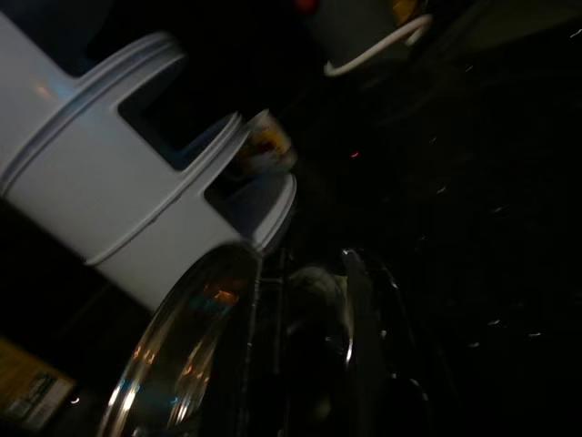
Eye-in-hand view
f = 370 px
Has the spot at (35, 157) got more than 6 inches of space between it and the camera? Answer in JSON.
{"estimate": true}
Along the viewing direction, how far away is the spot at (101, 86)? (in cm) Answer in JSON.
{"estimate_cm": 30}
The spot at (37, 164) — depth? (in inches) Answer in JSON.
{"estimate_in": 12}
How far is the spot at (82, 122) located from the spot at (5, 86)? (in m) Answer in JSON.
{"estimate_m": 0.05}
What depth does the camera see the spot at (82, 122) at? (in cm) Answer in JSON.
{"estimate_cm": 29}
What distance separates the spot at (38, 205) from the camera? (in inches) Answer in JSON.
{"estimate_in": 13}
